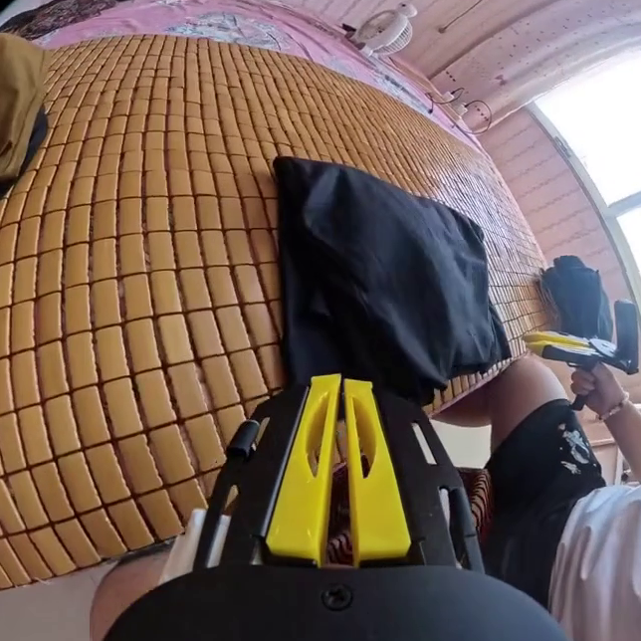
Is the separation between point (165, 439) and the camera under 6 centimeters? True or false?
False.
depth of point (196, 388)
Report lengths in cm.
17.2 centimeters.
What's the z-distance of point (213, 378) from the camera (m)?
0.181 meters.
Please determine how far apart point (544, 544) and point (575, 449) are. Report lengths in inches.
6.8 inches.
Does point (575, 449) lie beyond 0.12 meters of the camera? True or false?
True.
